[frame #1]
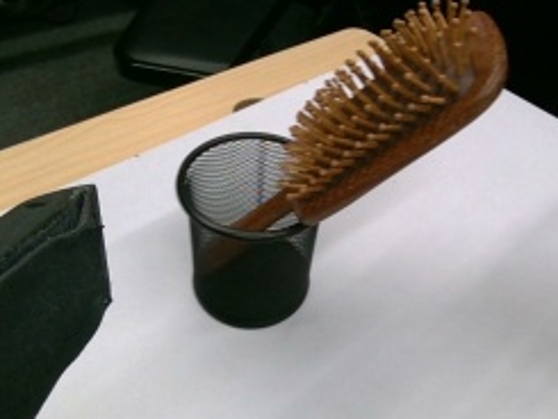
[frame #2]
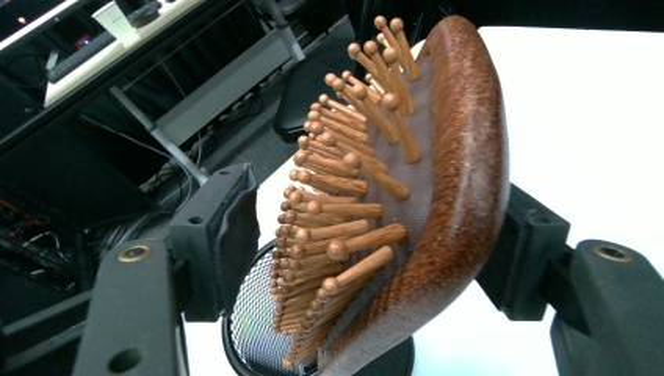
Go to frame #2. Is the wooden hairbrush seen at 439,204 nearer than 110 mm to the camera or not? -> Yes
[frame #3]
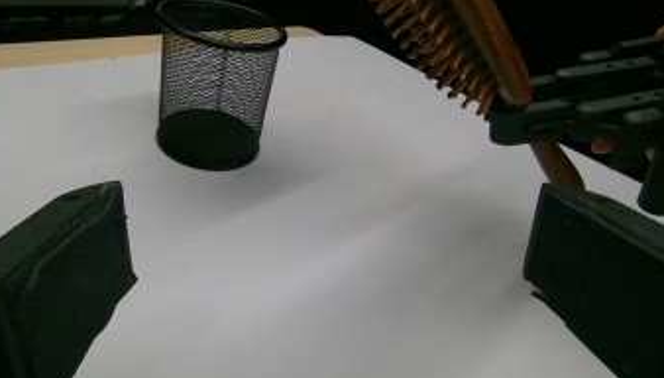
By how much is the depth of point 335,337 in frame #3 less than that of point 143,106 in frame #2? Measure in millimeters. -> 1262 mm
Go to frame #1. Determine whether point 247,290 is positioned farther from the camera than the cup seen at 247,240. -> Yes
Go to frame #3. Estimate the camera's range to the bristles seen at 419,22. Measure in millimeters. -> 215 mm
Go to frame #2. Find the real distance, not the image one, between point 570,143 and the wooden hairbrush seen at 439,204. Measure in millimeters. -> 302 mm
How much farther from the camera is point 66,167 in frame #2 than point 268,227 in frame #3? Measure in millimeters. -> 1057 mm
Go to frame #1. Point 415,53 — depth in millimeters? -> 199 mm
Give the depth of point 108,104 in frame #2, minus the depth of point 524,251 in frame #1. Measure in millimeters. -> 1043 mm
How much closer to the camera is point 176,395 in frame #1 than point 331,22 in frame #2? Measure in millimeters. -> 1873 mm
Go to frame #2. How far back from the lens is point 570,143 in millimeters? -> 283 mm
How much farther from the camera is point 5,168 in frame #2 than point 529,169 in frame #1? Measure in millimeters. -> 880 mm
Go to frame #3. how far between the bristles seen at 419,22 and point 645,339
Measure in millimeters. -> 178 mm
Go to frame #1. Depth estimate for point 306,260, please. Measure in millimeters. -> 315 mm
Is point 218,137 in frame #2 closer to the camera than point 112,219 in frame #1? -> No
